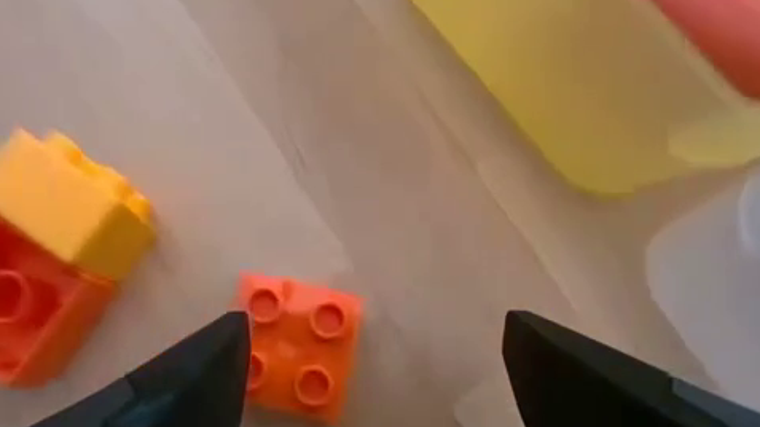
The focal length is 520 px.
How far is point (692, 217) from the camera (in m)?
0.16
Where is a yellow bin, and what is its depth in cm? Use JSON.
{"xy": [606, 83], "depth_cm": 14.2}
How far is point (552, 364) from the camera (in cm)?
8.9
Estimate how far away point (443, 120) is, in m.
0.16
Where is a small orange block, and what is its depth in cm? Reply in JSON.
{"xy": [305, 314], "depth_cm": 13.0}
